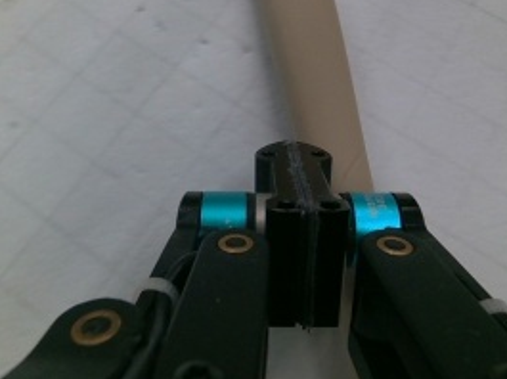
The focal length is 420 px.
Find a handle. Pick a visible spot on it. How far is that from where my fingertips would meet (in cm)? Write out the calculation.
Where the fingertips would meet: at (284, 185), depth ~ 11.4 cm
Handle: at (307, 44), depth ~ 11.5 cm
Forward = object depth - fingertip depth = 11.5 - 11.4 = 0.1 cm
Right of the fingertips ~ 0.6 cm
Down from the fingertips ~ -3.9 cm
Straight-line distance = sqrt(forward**2 + right**2 + down**2) = sqrt(0.1**2 + 0.6**2 + (-3.9)**2) = 3.9 cm
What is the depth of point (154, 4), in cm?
14.2
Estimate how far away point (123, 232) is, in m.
0.115
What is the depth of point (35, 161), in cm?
12.1
